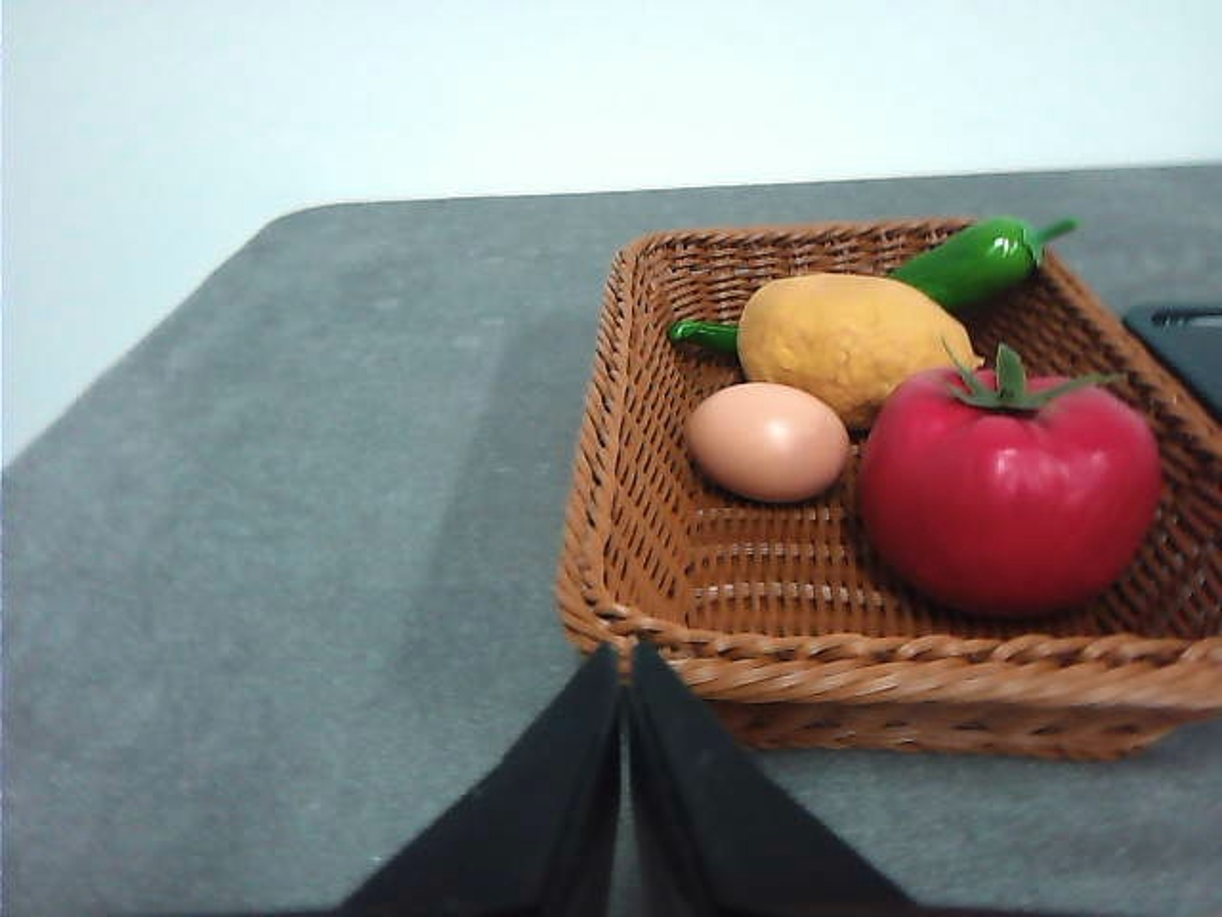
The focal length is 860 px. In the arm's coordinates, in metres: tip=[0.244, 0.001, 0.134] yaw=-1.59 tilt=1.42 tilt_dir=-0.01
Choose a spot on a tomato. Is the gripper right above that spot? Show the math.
Tomato: at (1009, 488)
Spot straight below the gripper: below the picture
Gap right in the picture ≈ 0.101 m
Gap up in the picture ≈ 0.109 m
Picture right, in the arm's axes = (cos(yaw), sin(yaw)) = (cos(-1.59), sin(-1.59)) = (-0.019, -1.000)
Picture up, in the arm's axes = (-sin(yaw), cos(yaw)) = (1.000, -0.019)
Move = gap right * picture right + gap up * picture up = 0.101 * (-0.019, -1.000) + 0.109 * (1.000, -0.019) = (0.107, -0.103) m
Goal = tip + move = (0.244, 0.001) + (0.107, -0.103) = (0.351, -0.102) m
Distance to move = sqrt(0.107^2 + (-0.103)^2) = 0.149 m
Lined up (within 0.02 m)? 0.149 >= 0.02, so no
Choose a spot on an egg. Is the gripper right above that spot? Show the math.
Egg: at (766, 438)
Spot straight below the gripper: below the picture
Gap right in the picture ≈ 0.047 m
Gap up in the picture ≈ 0.179 m
Picture right, in the arm's axes = (cos(yaw), sin(yaw)) = (cos(-1.59), sin(-1.59)) = (-0.019, -1.000)
Picture up, in the arm's axes = (-sin(yaw), cos(yaw)) = (1.000, -0.019)
Move = gap right * picture right + gap up * picture up = 0.047 * (-0.019, -1.000) + 0.179 * (1.000, -0.019) = (0.178, -0.050) m
Goal = tip + move = (0.244, 0.001) + (0.178, -0.050) = (0.422, -0.049) m
Distance to move = sqrt(0.178^2 + (-0.050)^2) = 0.185 m
Lined up (within 0.02 m)? 0.185 >= 0.02, so no
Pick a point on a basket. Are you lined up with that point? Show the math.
Basket: at (650, 575)
Spot straight below the gripper: below the picture
Gap right in the picture ≈ 0.003 m
Gap up in the picture ≈ 0.123 m
Picture right, in the arm's axes = (cos(yaw), sin(yaw)) = (cos(-1.59), sin(-1.59)) = (-0.019, -1.000)
Picture up, in the arm's axes = (-sin(yaw), cos(yaw)) = (1.000, -0.019)
Move = gap right * picture right + gap up * picture up = 0.003 * (-0.019, -1.000) + 0.123 * (1.000, -0.019) = (0.123, -0.005) m
Goal = tip + move = (0.244, 0.001) + (0.123, -0.005) = (0.367, -0.004) m
Distance to move = sqrt(0.123^2 + (-0.005)^2) = 0.123 m
Lined up (within 0.02 m)? 0.123 >= 0.02, so no
